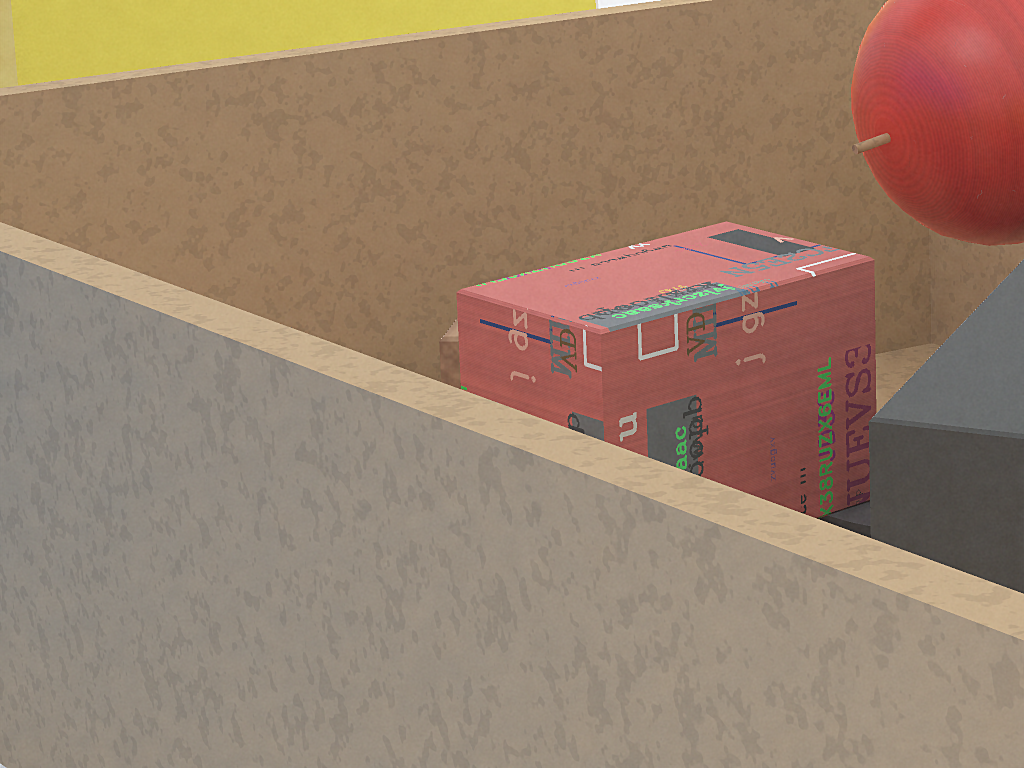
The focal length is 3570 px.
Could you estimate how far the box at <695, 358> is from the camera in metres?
Approximately 0.813 meters
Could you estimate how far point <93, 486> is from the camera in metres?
Approximately 0.718 meters
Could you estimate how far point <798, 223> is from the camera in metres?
Approximately 1.086 meters
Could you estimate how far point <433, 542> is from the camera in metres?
Approximately 0.595 meters
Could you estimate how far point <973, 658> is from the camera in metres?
Approximately 0.469 meters
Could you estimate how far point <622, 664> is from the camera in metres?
Approximately 0.548 meters
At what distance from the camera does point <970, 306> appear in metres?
Approximately 1.100 meters
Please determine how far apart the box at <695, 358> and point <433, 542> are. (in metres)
Approximately 0.227 meters
